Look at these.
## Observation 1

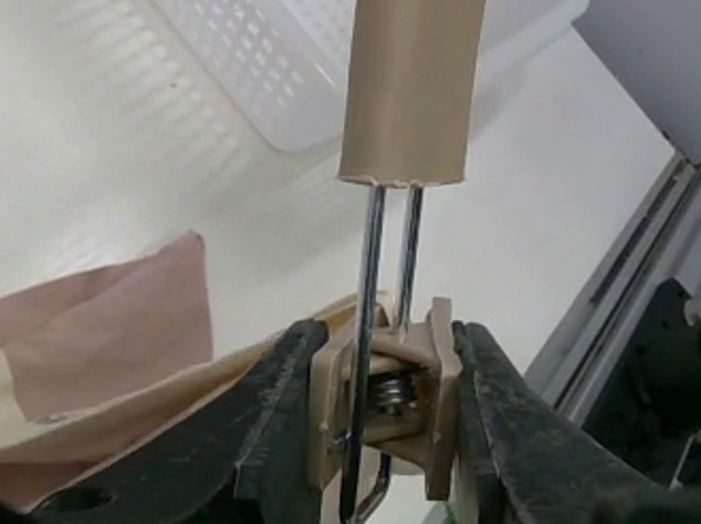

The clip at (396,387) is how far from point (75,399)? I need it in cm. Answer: 26.2 centimetres
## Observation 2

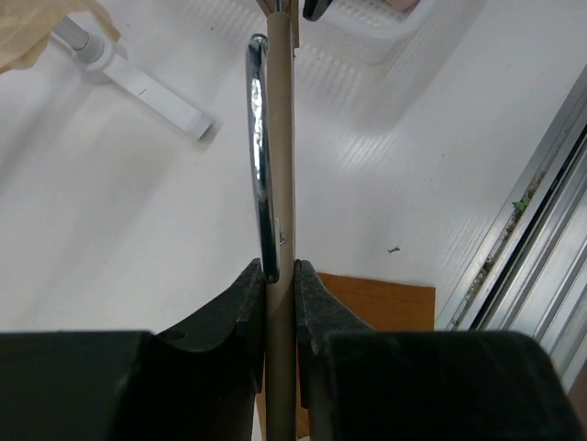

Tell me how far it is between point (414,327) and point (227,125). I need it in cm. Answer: 30.2 centimetres
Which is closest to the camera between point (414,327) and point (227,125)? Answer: point (414,327)
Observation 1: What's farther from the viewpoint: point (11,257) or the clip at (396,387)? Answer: point (11,257)
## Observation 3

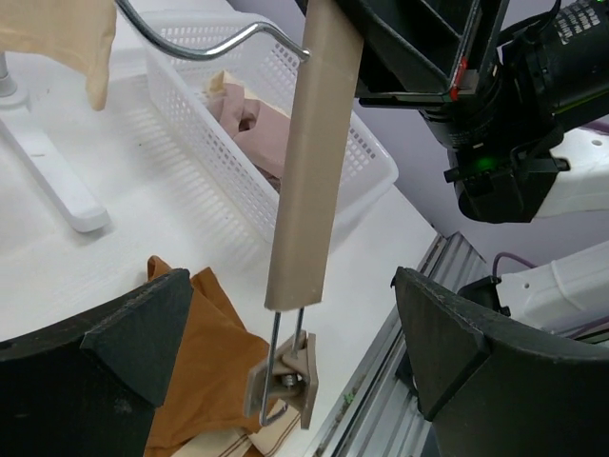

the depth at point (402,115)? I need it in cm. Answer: 73.5 centimetres
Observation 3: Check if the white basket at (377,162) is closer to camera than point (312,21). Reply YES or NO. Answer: NO
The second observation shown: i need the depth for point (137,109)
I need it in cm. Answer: 43.9 centimetres
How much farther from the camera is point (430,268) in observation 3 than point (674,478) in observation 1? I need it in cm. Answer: 15.8 centimetres
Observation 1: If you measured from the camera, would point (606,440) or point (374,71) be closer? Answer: point (374,71)
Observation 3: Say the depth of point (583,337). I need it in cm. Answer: 71.8 centimetres
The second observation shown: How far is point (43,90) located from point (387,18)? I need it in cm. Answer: 44.1 centimetres
